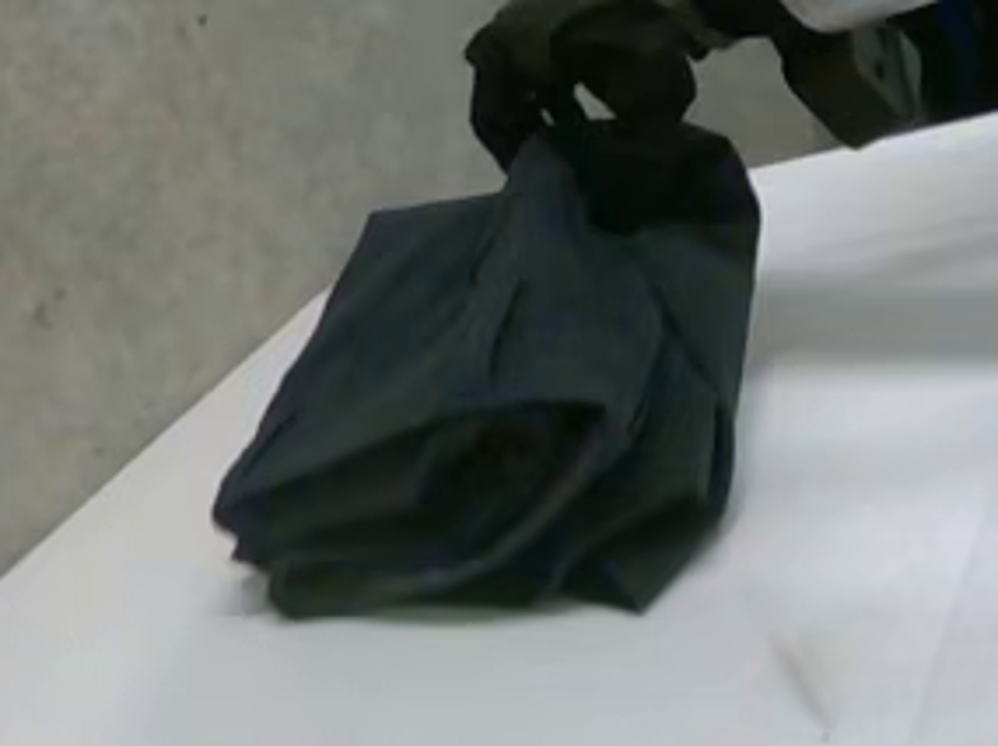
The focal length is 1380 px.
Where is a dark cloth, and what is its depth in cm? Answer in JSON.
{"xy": [499, 432], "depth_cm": 47.8}
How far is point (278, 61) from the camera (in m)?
1.00
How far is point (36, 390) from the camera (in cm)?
80.5
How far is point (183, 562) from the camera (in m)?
0.66
